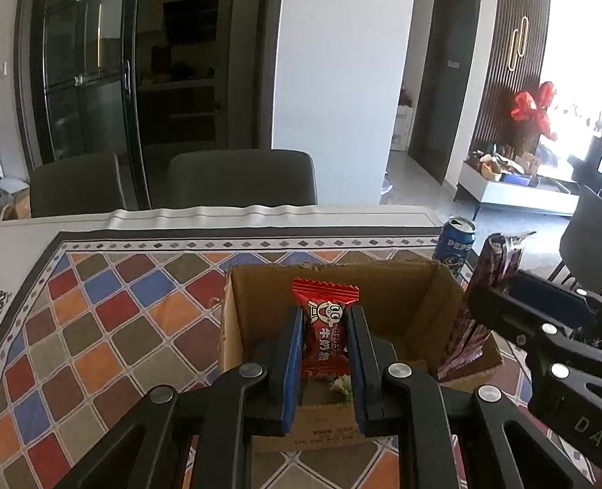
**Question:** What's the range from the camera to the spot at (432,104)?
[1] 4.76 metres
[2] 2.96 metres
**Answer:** [2] 2.96 metres

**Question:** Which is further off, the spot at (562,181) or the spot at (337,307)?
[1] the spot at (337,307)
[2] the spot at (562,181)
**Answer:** [2] the spot at (562,181)

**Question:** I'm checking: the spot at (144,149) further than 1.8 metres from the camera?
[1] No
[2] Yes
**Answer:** [2] Yes

